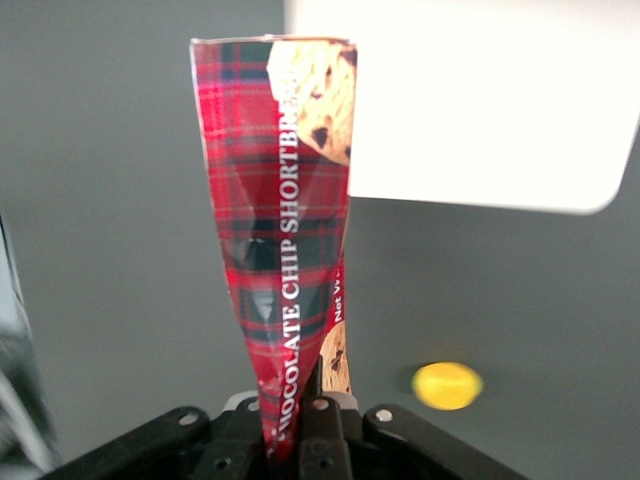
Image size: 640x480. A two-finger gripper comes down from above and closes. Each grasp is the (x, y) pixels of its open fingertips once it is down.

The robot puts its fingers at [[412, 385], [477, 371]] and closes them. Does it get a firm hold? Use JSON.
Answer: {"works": true}

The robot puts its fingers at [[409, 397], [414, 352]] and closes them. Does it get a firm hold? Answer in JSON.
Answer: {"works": false, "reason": "slips"}

